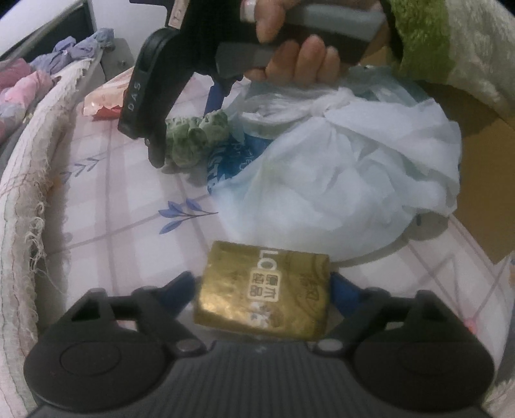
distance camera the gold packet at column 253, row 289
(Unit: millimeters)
It's about 131 millimeters away.
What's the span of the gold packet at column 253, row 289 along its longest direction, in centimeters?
About 7.4 centimeters, I think.
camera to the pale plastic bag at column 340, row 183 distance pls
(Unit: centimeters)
I'd say 13.7 centimeters.
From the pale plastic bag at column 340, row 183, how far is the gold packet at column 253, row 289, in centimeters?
8.0 centimeters or so.
